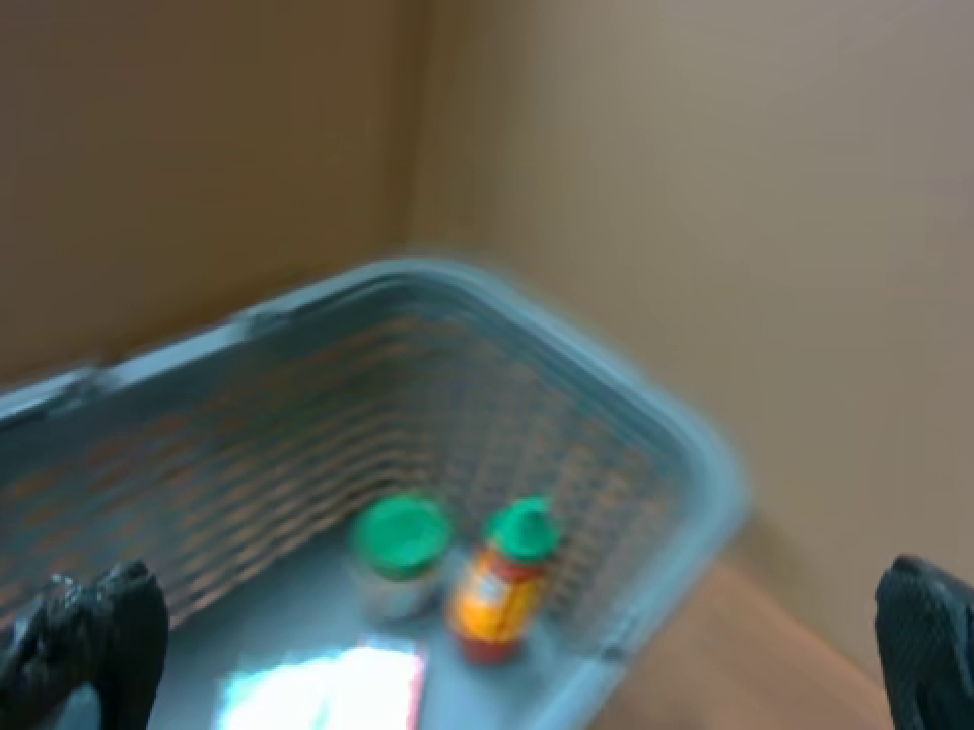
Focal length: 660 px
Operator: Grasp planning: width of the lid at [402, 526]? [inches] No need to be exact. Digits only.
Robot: 3
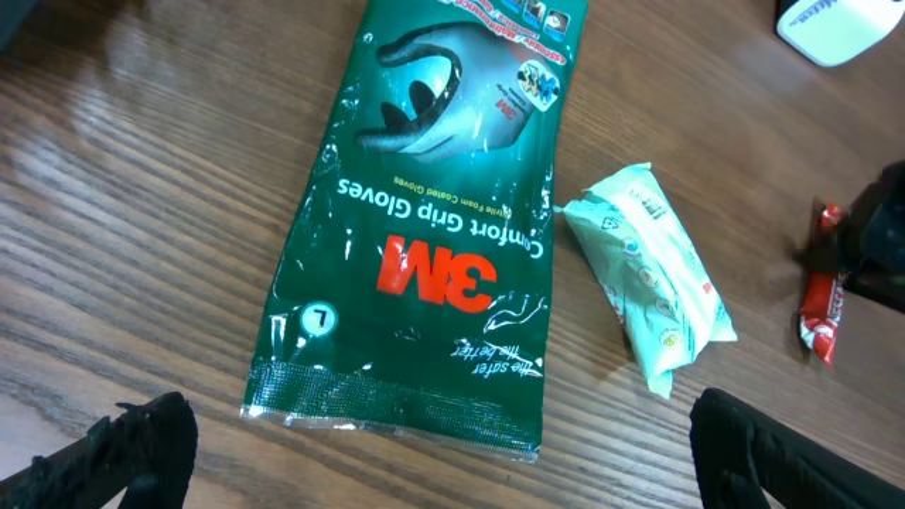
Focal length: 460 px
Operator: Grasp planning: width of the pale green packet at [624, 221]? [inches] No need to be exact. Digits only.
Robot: 2
